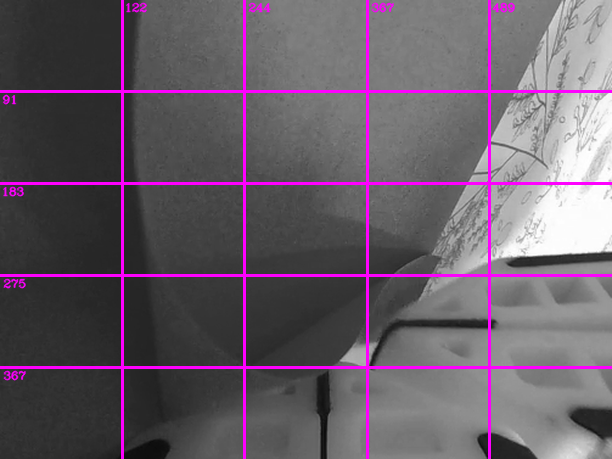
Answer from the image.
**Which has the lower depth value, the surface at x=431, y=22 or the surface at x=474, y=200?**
The surface at x=431, y=22.

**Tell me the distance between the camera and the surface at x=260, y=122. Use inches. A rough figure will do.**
About 2 inches.

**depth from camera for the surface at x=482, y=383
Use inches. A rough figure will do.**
About 3 inches.

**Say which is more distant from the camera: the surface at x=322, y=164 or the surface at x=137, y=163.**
The surface at x=322, y=164.

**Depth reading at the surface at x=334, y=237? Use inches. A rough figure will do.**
About 3 inches.

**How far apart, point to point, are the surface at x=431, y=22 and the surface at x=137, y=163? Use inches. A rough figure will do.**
About 2 inches.

